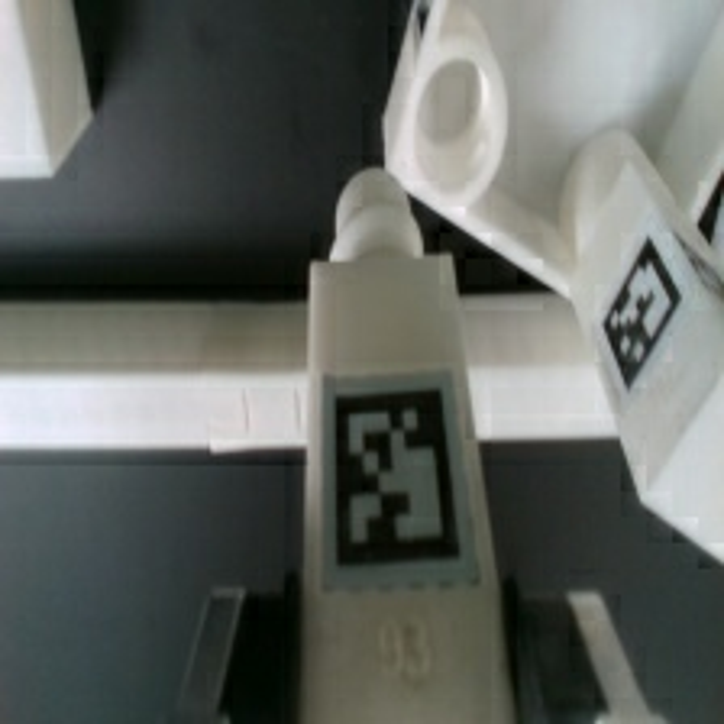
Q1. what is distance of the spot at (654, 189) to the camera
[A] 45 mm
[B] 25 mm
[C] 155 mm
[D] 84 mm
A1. C

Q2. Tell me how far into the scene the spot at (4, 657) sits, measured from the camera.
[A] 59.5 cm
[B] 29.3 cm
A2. B

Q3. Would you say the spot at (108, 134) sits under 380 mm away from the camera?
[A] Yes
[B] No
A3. A

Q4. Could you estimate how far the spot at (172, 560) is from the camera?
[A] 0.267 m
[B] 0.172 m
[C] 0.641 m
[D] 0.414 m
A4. A

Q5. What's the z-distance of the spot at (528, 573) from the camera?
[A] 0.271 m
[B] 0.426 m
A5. A

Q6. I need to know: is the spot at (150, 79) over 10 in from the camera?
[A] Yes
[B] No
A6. B

